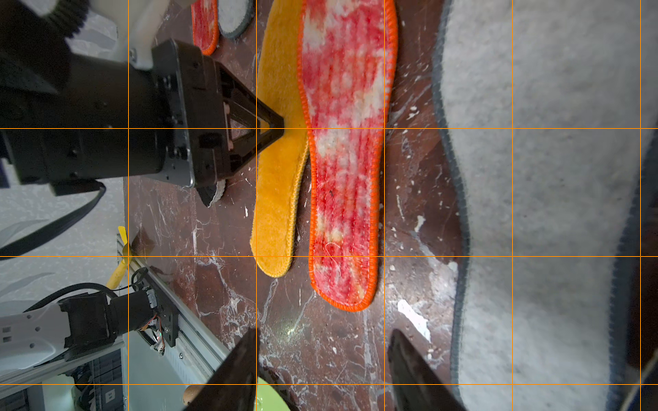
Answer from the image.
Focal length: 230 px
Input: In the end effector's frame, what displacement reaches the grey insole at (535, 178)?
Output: 0.096 metres to the right, 0.052 metres up and 0.038 metres forward to reach the grey insole at (535, 178).
